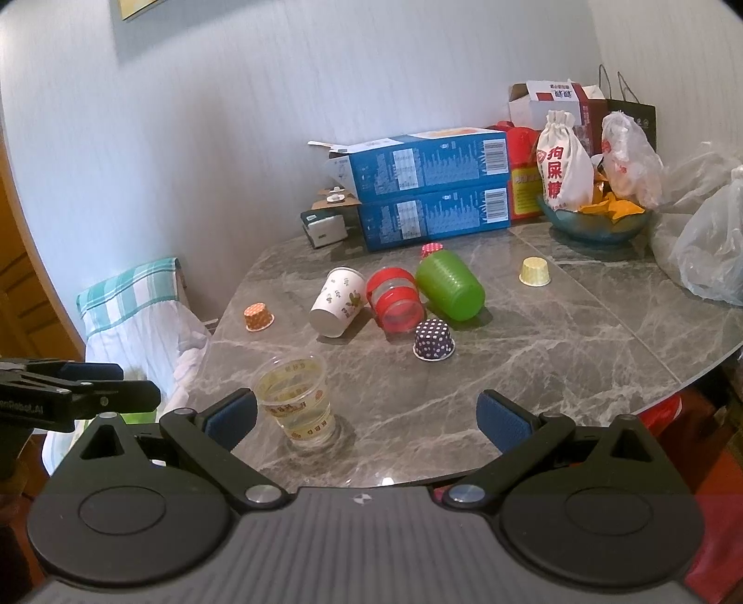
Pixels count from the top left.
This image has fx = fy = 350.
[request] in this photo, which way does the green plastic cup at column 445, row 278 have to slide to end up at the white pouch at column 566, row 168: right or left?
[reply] Right.
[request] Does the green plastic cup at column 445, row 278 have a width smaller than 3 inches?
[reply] Yes.
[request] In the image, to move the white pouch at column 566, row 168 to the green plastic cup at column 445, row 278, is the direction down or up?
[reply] Down.
